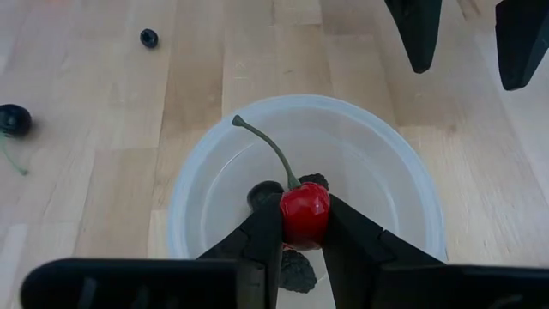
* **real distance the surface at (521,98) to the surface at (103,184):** 33.7 cm.
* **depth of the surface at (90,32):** 25.2 cm.
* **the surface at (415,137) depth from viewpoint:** 21.4 cm.
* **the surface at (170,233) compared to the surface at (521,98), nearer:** The surface at (170,233).
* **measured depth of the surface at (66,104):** 22.1 cm.
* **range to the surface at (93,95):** 22.5 cm.
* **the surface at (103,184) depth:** 19.5 cm.
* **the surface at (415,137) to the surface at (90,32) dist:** 29.8 cm.
